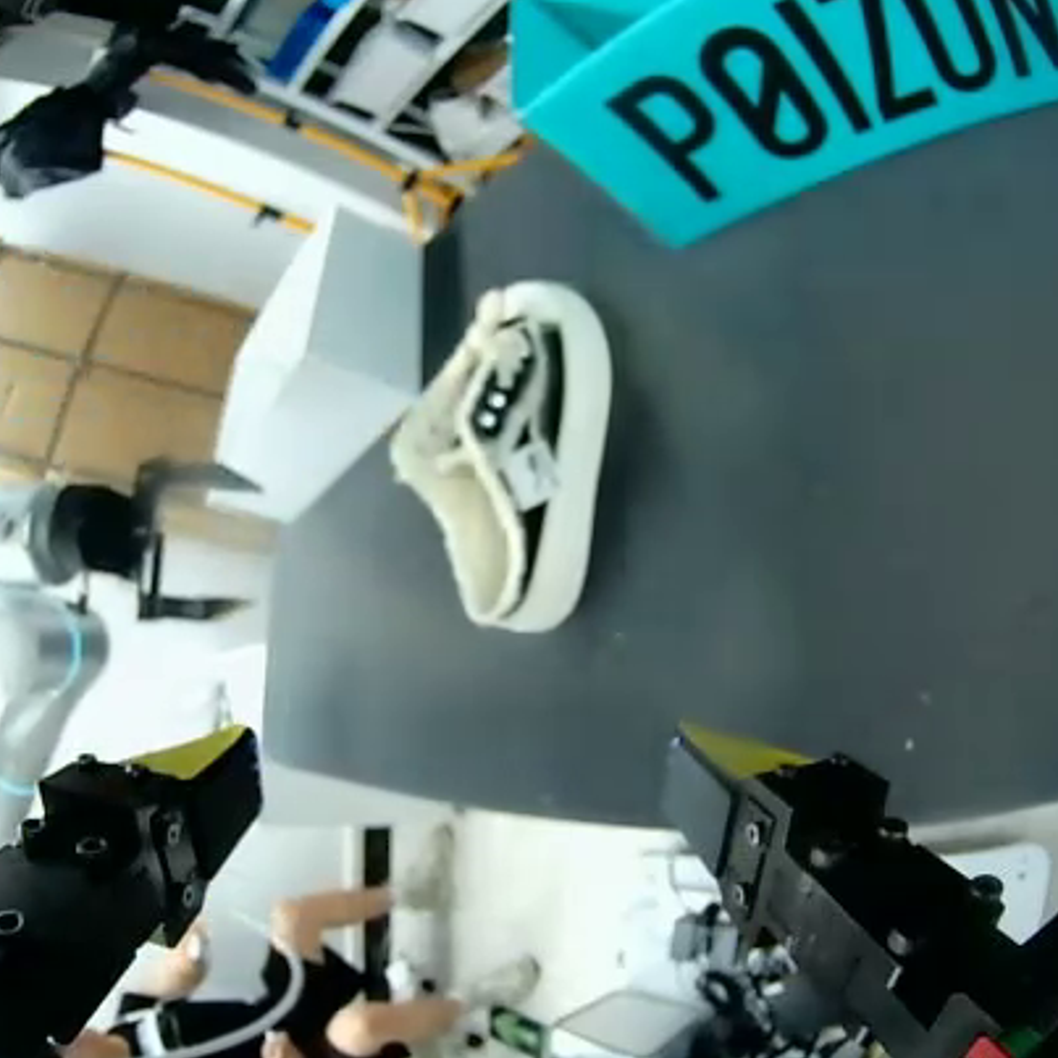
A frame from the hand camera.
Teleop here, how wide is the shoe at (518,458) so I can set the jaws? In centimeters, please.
14.2 cm.

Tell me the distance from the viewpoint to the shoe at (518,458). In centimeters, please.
33.0 cm.

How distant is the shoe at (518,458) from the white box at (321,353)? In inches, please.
11.4 in.

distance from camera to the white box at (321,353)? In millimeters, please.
517 mm.

